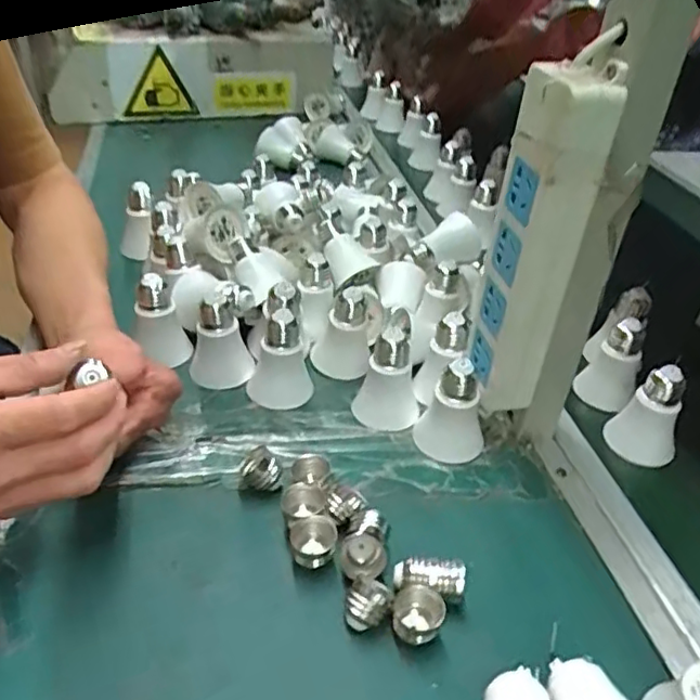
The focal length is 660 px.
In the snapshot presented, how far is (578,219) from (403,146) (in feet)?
2.396

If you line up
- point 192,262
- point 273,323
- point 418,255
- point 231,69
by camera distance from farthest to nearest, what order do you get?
point 231,69, point 418,255, point 192,262, point 273,323

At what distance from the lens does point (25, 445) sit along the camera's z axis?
0.326m

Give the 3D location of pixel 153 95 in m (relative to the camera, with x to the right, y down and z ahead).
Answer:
(-0.295, -0.381, 0.986)

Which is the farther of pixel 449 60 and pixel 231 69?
pixel 449 60

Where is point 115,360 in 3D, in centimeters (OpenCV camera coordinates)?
(-15.6, 0.7, 43.7)

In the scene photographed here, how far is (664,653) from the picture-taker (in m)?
0.367

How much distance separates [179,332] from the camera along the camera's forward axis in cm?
56.1

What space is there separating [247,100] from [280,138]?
207 millimetres

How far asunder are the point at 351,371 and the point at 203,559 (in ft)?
0.714

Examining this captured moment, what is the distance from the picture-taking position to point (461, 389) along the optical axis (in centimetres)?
45.7

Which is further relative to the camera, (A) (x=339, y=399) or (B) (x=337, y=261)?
(B) (x=337, y=261)

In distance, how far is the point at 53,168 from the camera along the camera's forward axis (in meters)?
0.621

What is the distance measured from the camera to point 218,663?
353 mm

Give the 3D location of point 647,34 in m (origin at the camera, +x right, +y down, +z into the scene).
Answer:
(0.148, -0.157, 0.327)

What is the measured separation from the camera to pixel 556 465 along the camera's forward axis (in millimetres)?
482

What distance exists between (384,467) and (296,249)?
0.915 ft

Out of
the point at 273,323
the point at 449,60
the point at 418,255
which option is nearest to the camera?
the point at 273,323

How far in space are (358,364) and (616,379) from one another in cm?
22.2

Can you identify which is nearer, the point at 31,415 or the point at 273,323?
the point at 31,415

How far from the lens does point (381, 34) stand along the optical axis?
4.583ft

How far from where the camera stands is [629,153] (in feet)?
1.203

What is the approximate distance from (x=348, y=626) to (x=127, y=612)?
0.408 ft
